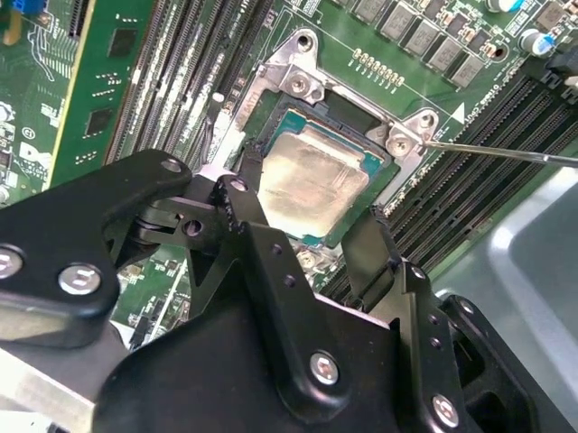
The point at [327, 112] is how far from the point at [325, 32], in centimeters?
3 centimeters
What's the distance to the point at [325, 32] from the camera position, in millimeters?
124 millimeters
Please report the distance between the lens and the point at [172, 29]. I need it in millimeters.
123 millimeters
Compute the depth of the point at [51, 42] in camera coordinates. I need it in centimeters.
13 centimeters
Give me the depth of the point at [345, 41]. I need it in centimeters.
13 centimeters
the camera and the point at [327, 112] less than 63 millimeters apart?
nope
